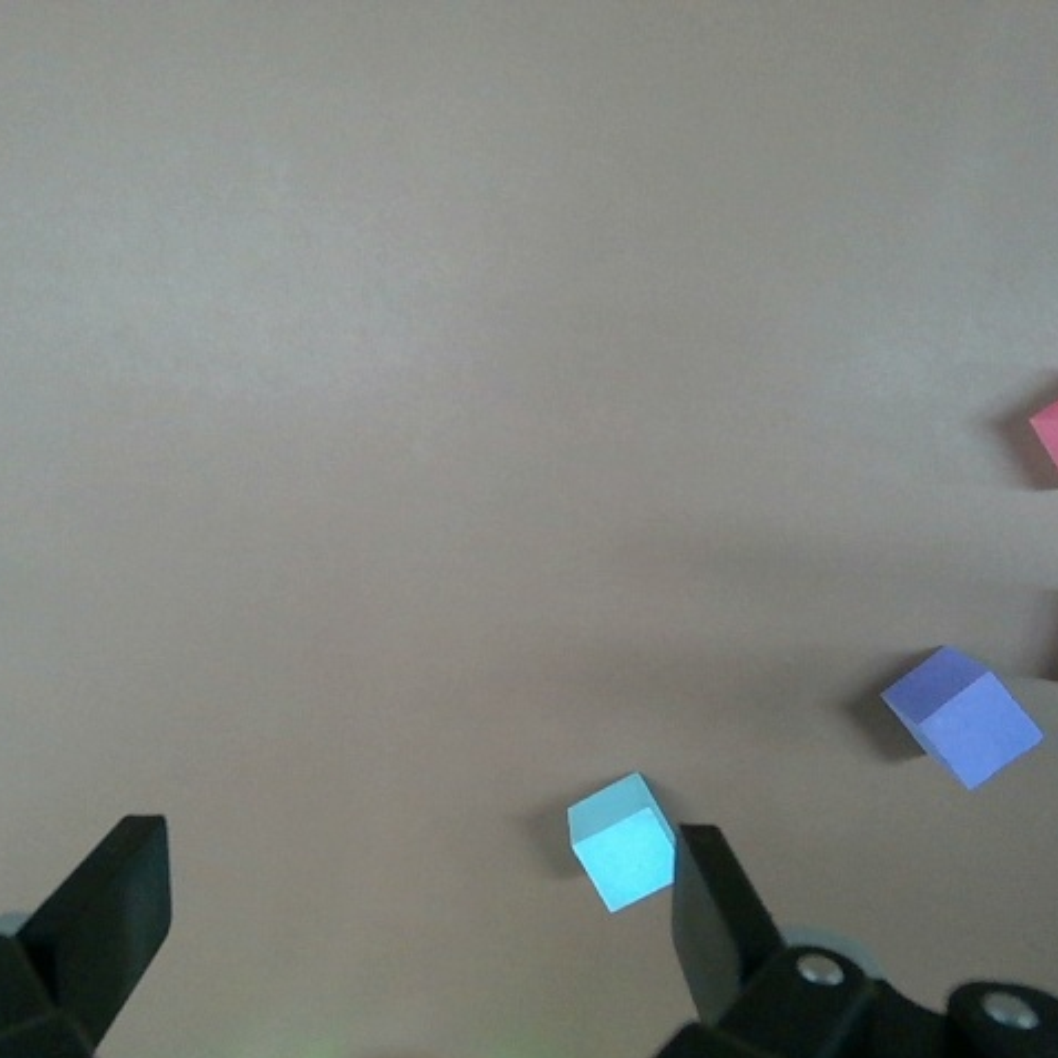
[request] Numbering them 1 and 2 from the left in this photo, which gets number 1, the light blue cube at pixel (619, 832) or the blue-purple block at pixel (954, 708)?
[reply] the light blue cube
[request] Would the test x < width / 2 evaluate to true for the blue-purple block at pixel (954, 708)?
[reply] no
